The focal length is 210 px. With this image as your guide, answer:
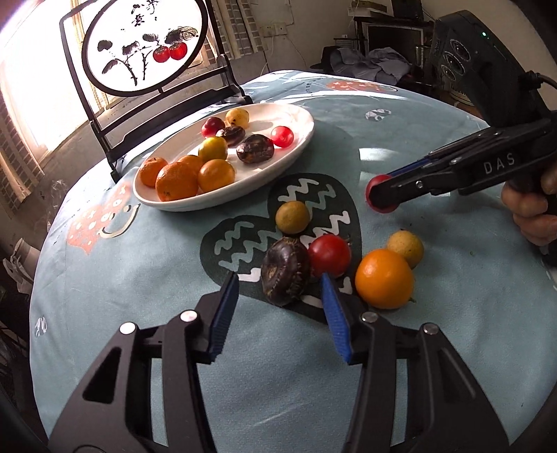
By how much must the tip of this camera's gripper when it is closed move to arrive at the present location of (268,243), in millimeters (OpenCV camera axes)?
(-8, -17, 44)

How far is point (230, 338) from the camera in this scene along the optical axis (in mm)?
125

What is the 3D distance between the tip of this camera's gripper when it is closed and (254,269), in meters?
0.04

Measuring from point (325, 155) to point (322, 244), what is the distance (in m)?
0.14

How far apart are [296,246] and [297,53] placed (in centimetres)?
142.6

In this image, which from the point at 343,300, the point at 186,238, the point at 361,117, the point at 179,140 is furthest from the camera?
the point at 179,140

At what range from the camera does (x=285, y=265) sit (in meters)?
0.12

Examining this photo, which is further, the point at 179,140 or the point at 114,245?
the point at 179,140

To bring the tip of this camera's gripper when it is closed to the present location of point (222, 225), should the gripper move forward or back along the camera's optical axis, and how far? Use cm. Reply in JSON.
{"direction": "forward", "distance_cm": 6.3}

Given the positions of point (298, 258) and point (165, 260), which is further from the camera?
point (165, 260)

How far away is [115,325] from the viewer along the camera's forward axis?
13.4 cm

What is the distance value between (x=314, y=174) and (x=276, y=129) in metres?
0.08

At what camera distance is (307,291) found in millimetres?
140

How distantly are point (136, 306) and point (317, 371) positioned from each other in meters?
0.16

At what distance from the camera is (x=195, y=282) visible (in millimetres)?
159

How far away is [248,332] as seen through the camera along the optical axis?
0.13m

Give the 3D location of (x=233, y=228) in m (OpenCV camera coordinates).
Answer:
(-0.041, 0.006, 0.189)

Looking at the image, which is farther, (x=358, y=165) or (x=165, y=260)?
(x=358, y=165)

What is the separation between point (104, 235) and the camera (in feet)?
0.73

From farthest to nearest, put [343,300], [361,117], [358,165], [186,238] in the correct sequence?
1. [361,117]
2. [358,165]
3. [186,238]
4. [343,300]

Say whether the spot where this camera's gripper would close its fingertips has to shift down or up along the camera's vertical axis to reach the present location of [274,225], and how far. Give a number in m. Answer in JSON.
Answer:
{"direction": "up", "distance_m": 0.031}

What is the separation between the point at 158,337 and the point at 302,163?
21.7cm

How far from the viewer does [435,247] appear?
13.6 cm

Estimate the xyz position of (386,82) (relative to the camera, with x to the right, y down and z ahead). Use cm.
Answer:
(52.4, -67.2, 77.6)

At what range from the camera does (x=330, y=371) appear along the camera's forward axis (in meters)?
0.10

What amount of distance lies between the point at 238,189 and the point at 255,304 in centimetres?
9.4

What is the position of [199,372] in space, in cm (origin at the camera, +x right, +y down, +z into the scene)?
(-5.2, 10.0, 10.8)
